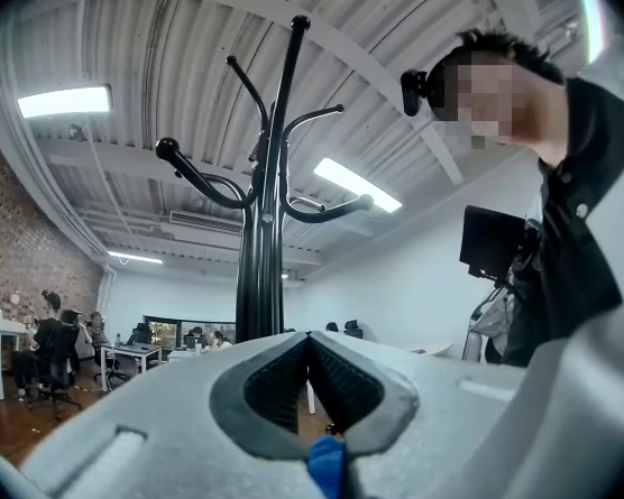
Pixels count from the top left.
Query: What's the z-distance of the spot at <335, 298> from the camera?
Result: Roughly 4.026 meters.
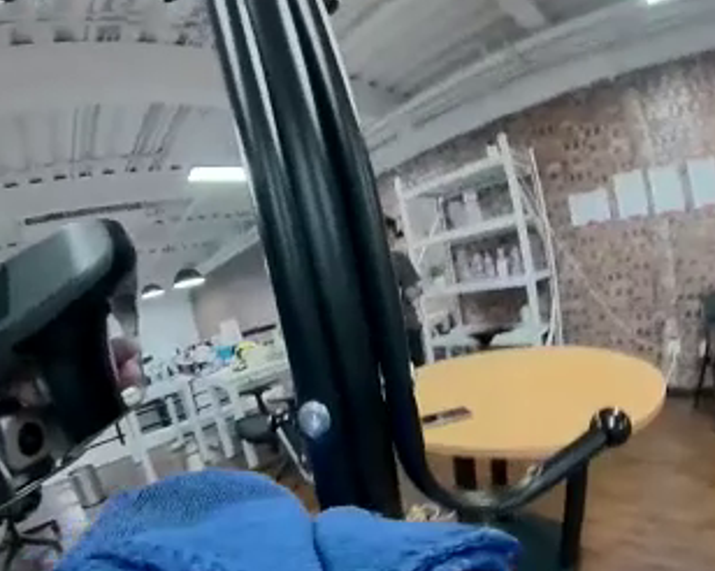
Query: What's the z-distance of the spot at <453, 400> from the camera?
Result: Roughly 1.199 meters.
